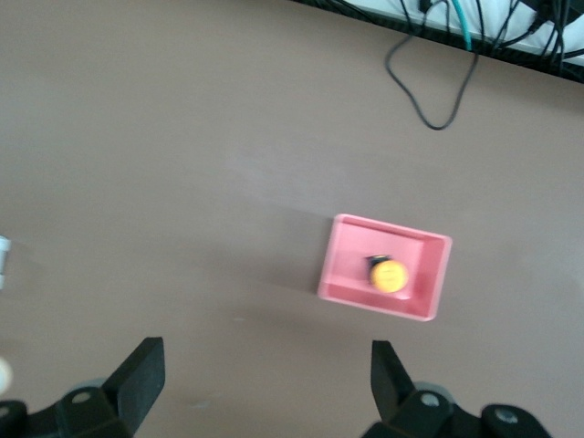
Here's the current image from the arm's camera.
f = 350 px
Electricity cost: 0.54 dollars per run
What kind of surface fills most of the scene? It is a plain, smooth, beige-grey surface.
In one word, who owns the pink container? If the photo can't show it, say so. Unknown
Which sits further from the lens, the box at (343, 279) or the spot at (388, 276)? The box.
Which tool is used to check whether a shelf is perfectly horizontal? A spirit level is used to check that a shelf is horizontal.
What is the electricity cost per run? The electricity costs 0.54 dollars per run.
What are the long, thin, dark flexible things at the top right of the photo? They are cables.
